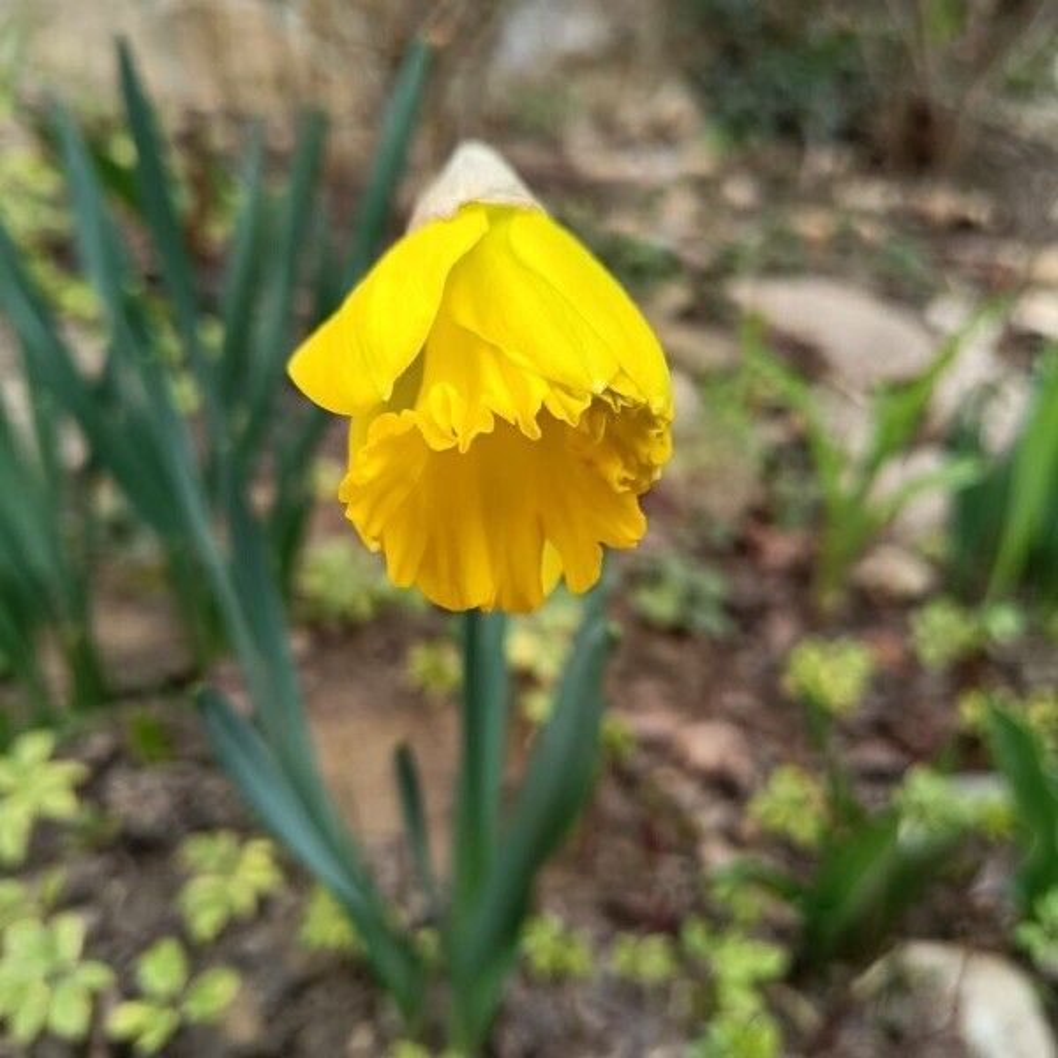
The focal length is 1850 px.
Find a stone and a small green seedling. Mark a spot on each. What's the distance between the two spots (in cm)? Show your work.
Stone: at (841, 327), depth ≈ 100.6 cm
Small green seedling: at (170, 998), depth ≈ 51.3 cm
Gap across the image ≈ 36.2 cm
Depth gap = 100.6 - 51.3 = 49.3 cm
Straight-line distance = √(gap across the image² + depth gap²) = √(36.2² + 49.3²) = 61.2 cm
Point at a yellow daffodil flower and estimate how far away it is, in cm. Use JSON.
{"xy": [491, 397], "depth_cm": 35.8}
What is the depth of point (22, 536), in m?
0.551
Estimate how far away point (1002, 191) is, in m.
1.301
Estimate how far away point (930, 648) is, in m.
0.702
